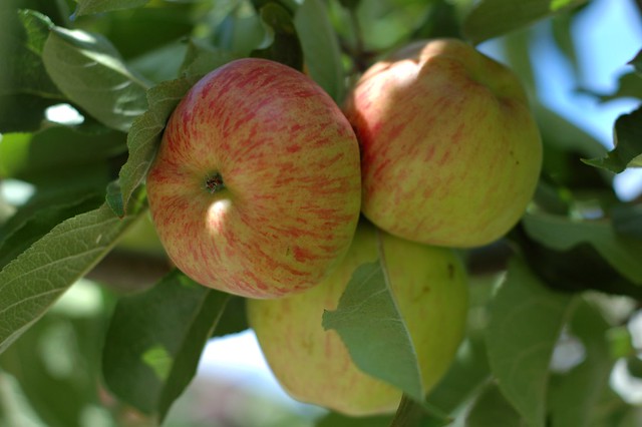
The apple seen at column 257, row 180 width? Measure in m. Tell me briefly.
Width-wise, the apple seen at column 257, row 180 comes in at 0.069 m.
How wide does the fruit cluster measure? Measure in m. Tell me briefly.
The real width of the fruit cluster is roughly 0.121 m.
